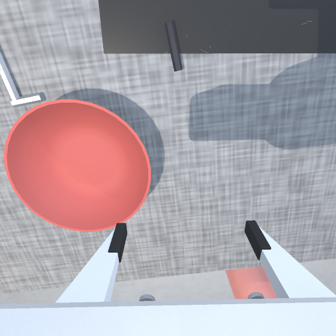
to reach the bowl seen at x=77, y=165 do the jaws go right?
Answer:
no
In the gripper's own coordinates, how far up or down is the driver bit from its approach axis, in centimeters? No need to be exact.
Answer:
up: 10
What's the image-vertical offset of the hex key from the gripper's line in the wrist camera, in centimeters? No need to be exact.
Answer:
up: 6
